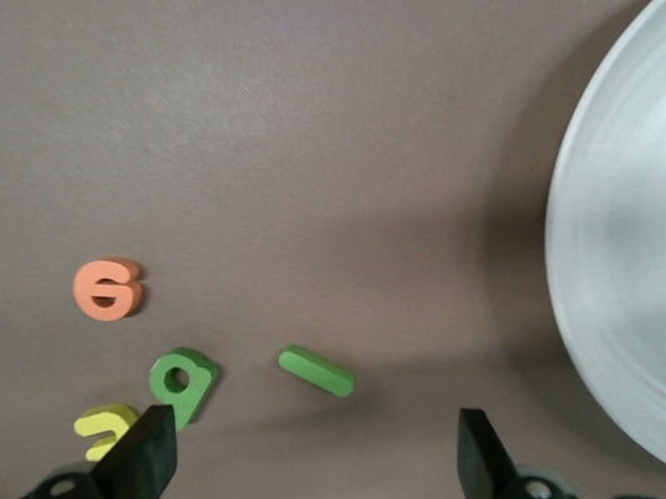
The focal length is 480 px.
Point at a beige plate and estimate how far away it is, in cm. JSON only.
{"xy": [649, 255], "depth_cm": 18.0}
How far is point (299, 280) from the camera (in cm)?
19.7
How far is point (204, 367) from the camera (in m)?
0.20
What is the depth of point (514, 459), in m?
0.20
